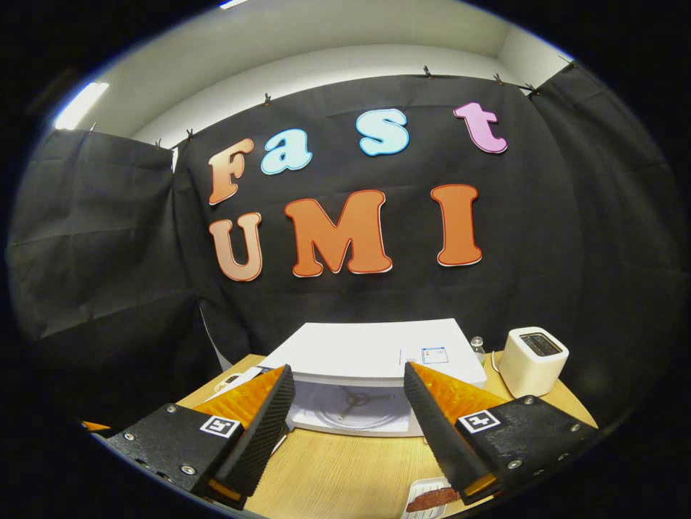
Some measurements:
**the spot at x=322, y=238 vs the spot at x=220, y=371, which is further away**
spot at x=220, y=371

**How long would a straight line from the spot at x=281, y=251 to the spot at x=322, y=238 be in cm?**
18

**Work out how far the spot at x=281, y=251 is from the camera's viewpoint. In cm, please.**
84

